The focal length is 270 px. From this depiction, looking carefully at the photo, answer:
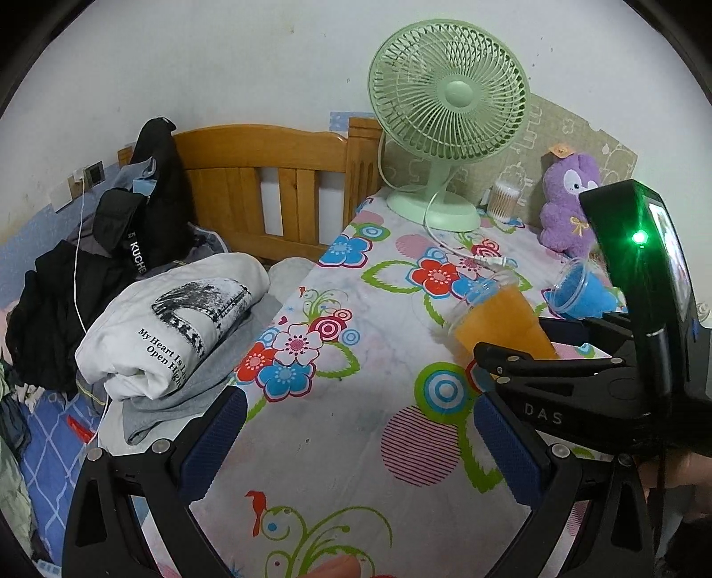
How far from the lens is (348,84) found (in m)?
0.413

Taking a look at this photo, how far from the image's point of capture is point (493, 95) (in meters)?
0.228

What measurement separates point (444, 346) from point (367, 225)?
0.752ft

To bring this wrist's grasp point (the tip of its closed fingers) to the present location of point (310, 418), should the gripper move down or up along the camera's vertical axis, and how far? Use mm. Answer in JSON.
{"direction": "down", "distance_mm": 40}

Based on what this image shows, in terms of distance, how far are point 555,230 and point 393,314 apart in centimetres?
39.1

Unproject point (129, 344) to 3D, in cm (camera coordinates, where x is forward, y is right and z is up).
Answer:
(25.4, -29.1, -4.3)

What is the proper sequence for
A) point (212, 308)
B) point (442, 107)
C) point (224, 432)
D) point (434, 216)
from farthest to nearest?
point (434, 216), point (212, 308), point (442, 107), point (224, 432)

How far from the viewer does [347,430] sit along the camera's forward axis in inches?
6.82

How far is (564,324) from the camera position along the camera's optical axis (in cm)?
16.5

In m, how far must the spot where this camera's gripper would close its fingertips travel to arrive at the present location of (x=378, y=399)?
0.071

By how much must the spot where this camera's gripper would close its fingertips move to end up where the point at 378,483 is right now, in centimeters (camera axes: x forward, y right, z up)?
(1.7, 1.3, -7.4)

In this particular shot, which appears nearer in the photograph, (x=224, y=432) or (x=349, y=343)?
(x=224, y=432)

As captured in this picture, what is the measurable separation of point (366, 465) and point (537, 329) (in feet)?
0.515

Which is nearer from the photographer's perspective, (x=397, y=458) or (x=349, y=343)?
(x=397, y=458)

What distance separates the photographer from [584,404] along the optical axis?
0.076 meters

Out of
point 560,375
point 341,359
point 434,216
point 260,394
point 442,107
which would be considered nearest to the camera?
point 560,375

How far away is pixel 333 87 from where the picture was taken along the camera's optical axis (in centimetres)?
42.5

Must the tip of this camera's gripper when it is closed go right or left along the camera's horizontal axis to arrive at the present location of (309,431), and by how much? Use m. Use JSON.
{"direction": "left", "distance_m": 0.033}

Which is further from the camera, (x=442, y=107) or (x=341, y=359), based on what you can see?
(x=442, y=107)

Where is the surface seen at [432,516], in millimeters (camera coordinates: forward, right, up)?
(130, 46, -128)

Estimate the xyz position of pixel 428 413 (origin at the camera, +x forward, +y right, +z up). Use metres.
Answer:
(0.186, 0.051, -0.076)

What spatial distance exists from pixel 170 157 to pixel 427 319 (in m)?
0.691

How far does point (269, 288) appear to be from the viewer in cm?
52.4

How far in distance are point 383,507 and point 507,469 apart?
9.6 cm

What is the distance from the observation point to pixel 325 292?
0.899 feet

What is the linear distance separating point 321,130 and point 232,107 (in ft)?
0.848

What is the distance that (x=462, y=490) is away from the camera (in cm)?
14.3
